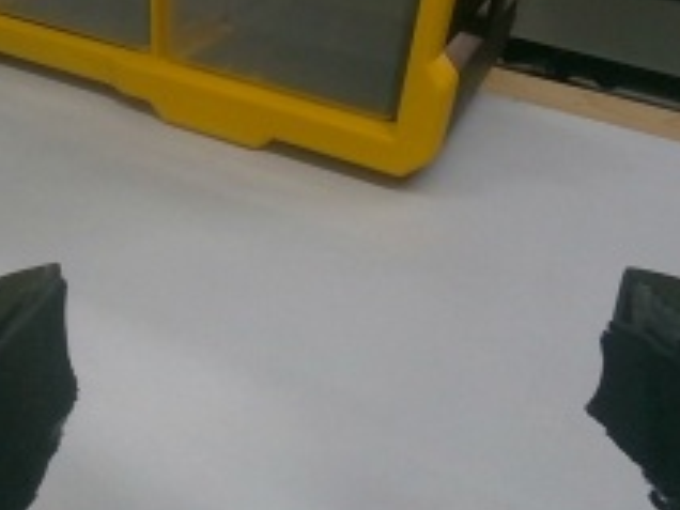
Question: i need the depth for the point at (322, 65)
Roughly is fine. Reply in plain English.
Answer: Around 292 mm.

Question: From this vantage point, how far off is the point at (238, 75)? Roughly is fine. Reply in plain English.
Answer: The point at (238, 75) sits about 308 mm away.

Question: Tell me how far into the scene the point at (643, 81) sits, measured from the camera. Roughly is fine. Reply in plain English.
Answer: It's 1595 mm away.

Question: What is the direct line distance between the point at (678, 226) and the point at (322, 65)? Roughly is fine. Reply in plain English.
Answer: They're about 163 mm apart.

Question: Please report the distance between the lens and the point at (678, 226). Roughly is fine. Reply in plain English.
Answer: Its depth is about 307 mm.

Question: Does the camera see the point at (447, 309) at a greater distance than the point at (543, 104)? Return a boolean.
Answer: False

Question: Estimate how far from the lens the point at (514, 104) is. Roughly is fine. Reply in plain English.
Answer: 388 mm from the camera.

